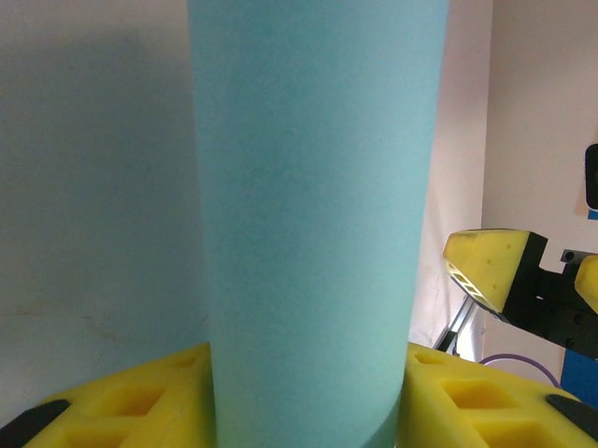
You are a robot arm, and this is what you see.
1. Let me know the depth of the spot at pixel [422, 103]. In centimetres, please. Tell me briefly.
Somewhere near 5.0 centimetres.
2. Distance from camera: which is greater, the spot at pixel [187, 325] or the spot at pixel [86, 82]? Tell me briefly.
The spot at pixel [187, 325] is the farther one.
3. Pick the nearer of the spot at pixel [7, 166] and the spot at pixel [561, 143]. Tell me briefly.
The spot at pixel [7, 166] is nearer the lens.
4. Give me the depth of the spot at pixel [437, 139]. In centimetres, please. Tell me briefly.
About 34.5 centimetres.
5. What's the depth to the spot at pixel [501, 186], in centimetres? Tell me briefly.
Approximately 56.6 centimetres.
